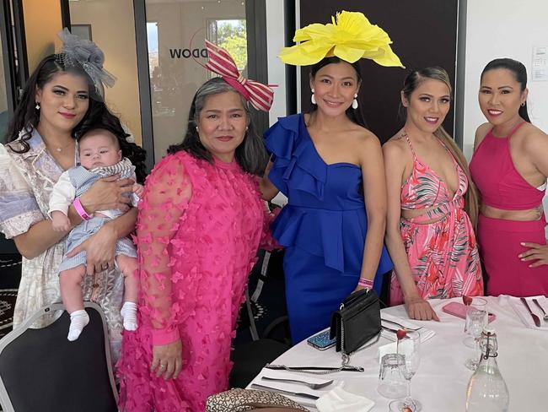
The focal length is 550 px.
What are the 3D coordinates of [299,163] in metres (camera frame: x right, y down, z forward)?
(0.11, -0.17, 2.25)

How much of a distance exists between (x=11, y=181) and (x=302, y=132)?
3.74 ft

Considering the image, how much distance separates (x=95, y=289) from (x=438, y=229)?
1.38m

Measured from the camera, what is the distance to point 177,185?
6.16ft

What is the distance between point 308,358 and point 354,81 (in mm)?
1126

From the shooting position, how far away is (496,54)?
4062 millimetres

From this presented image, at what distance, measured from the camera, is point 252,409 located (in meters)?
1.20

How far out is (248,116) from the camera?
2.11 metres

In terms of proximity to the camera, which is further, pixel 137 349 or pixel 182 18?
pixel 182 18

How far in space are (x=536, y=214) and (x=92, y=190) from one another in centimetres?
191

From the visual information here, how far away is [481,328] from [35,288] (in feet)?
4.88

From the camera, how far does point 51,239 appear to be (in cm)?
187

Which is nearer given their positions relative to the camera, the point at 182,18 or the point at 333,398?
the point at 333,398

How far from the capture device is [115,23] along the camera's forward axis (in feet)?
19.3

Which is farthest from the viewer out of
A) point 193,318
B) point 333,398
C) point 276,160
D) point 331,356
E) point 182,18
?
point 182,18

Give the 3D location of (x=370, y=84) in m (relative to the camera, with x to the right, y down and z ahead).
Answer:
(0.71, -0.89, 4.03)

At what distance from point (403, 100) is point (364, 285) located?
2.83ft

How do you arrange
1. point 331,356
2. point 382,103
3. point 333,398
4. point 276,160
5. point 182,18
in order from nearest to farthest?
point 333,398 < point 331,356 < point 276,160 < point 382,103 < point 182,18

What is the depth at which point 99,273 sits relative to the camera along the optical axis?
79.0 inches

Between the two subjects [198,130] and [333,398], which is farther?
[198,130]

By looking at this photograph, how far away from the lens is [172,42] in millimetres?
5305

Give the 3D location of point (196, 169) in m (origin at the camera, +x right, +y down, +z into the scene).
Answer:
(-0.27, -0.13, 1.93)

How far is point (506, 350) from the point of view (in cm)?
167
